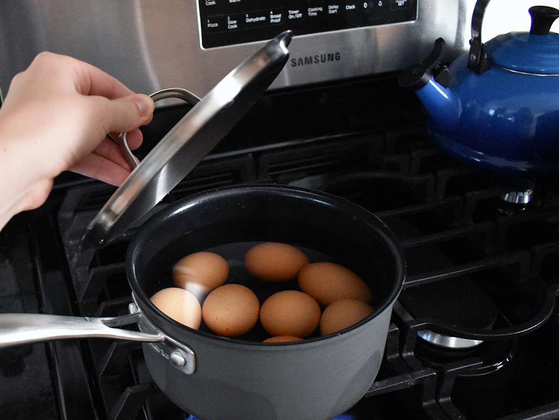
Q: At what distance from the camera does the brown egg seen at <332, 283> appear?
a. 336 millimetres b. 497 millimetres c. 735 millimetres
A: c
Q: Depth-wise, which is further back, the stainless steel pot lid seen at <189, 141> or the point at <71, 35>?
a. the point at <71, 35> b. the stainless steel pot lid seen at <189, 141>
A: a
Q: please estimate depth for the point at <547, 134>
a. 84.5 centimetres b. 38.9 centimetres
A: a
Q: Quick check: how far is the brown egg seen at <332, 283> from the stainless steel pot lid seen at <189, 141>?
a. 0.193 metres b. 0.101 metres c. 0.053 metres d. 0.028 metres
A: a
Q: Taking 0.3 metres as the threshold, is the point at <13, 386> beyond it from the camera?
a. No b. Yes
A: b
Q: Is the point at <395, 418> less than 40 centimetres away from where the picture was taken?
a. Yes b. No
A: b
